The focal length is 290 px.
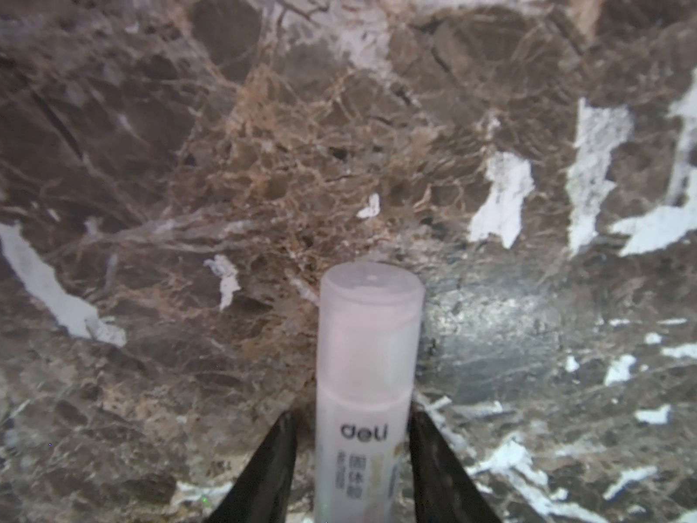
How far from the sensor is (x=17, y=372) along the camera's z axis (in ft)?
0.306

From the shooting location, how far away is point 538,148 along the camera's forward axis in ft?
0.248

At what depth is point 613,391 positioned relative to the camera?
95mm

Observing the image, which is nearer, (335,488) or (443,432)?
(335,488)

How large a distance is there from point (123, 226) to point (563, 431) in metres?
0.150

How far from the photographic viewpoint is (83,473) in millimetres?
104

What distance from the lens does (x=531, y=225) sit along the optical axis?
8.1cm

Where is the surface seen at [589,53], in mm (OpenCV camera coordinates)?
(58, -47, 70)

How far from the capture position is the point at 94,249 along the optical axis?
0.083 m

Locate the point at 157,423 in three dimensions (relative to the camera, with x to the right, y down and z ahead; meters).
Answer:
(-0.063, 0.050, 0.098)

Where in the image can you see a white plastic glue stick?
(367,362)

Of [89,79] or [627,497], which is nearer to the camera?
[89,79]

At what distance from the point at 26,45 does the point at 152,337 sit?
0.074 m

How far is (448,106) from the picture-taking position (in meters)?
0.073

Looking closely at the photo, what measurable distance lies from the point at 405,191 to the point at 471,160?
0.73 inches

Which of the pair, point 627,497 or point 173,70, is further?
point 627,497

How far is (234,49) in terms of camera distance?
0.230 feet

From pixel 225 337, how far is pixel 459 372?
0.074m
